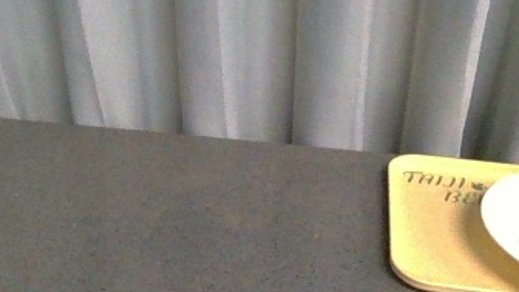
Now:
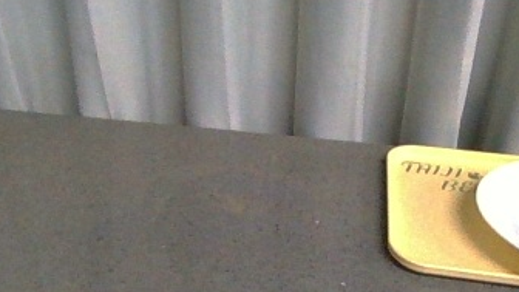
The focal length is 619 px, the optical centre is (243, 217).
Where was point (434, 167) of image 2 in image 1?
[437, 177]
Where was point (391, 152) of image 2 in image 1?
[393, 161]
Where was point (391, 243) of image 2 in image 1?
[393, 258]
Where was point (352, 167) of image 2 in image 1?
[353, 177]
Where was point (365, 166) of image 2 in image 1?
[366, 176]
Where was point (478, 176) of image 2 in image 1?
[482, 187]
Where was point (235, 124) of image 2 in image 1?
[232, 132]
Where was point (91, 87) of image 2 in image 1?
[85, 95]
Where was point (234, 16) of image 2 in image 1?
[230, 22]
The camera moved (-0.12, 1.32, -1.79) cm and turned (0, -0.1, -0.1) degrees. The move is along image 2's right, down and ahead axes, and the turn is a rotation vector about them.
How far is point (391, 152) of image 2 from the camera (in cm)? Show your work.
Same point in image 1: (393, 161)
Lens distortion: small
With the camera's turn undone = (393, 161) rotated by (0, 0.1, 0.1) degrees = (394, 161)
Shift in y = 161 - 152 = 9 px, too small to triangulate
Depth by eye: about 69.0 cm
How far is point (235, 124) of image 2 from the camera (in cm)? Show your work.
Same point in image 1: (232, 132)
Lens distortion: small
With the camera's turn undone = (232, 132) rotated by (0, 0.1, 0.1) degrees = (233, 132)
Shift in y = 132 - 124 = 8 px, too small to triangulate
Depth by eye: about 74.2 cm
